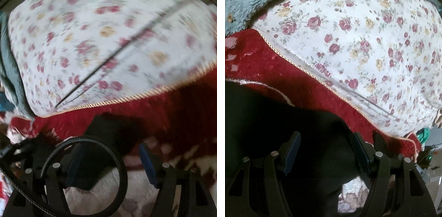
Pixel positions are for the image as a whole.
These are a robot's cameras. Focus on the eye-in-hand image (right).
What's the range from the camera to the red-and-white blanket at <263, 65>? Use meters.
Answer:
0.137 meters.
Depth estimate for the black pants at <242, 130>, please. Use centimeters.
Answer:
8.6 centimeters.
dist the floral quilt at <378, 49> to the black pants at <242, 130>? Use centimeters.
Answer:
29.2 centimeters.
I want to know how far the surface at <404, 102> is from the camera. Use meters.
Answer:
0.315 meters.
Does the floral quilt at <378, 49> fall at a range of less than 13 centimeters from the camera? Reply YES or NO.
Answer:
NO.
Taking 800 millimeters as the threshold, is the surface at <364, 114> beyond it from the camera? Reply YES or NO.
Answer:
NO.
